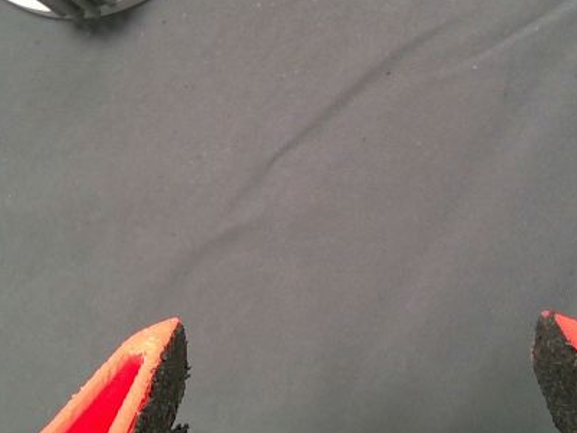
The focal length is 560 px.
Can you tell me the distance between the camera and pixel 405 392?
0.711 feet

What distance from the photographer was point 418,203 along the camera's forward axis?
8.63 inches

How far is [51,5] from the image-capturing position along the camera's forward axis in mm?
223

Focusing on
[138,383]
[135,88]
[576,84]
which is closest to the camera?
[138,383]

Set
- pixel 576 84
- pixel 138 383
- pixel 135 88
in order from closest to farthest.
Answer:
pixel 138 383 < pixel 576 84 < pixel 135 88

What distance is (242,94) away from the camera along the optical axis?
0.232m

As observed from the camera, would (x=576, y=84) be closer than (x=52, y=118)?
Yes

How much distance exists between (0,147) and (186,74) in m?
0.090

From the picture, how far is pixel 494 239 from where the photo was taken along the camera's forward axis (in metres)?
0.214

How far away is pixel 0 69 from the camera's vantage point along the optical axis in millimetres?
251

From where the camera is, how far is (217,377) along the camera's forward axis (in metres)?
0.229

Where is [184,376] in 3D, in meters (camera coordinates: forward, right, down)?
(0.096, -0.018, 0.027)

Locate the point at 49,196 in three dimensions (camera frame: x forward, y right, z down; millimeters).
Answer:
(244, -103, -9)

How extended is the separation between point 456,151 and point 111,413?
6.91 inches

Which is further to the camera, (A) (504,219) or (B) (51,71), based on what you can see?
(B) (51,71)

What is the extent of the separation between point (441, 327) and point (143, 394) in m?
0.160

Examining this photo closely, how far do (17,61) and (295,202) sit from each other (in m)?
0.140

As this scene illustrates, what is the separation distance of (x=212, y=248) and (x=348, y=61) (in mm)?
95

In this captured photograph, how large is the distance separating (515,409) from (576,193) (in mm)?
87

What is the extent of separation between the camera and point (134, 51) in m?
0.241

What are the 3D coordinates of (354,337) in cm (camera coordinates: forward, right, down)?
(22.1, 2.6, 4.8)

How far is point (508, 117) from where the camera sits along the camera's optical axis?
215 mm

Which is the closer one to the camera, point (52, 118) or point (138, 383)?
point (138, 383)
